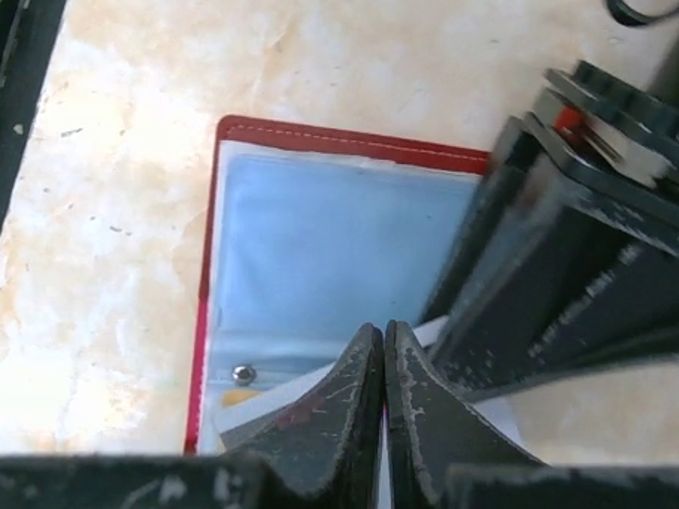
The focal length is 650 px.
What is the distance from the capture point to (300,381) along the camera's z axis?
0.647 ft

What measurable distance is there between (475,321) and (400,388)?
68 millimetres

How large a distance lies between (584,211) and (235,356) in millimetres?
116

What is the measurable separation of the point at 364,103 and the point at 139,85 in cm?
7.1

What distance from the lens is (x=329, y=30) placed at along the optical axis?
21.3 centimetres

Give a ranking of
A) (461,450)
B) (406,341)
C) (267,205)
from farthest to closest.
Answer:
(267,205) → (406,341) → (461,450)

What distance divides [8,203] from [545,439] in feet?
0.628

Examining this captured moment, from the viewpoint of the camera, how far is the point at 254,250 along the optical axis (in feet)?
0.657

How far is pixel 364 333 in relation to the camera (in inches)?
5.49

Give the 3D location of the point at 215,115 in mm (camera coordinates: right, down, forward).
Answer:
(-39, -44, 209)

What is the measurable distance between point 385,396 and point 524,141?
0.098 metres

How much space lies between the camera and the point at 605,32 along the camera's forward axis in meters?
0.224

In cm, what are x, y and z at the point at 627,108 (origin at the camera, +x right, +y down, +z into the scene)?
(6.5, -3.3, 14.0)

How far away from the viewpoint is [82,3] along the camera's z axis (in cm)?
20.4

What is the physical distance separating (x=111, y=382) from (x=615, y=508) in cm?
19.6

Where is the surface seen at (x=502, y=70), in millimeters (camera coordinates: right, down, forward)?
(57, -64, 220)

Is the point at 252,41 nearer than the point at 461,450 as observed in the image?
No

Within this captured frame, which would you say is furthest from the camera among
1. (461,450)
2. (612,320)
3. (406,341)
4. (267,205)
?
(267,205)

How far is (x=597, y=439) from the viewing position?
0.740ft

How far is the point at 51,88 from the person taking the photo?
0.203 meters

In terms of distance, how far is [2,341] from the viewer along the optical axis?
20.3 cm

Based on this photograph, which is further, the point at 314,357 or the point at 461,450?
the point at 314,357

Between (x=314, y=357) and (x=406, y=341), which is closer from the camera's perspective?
(x=406, y=341)
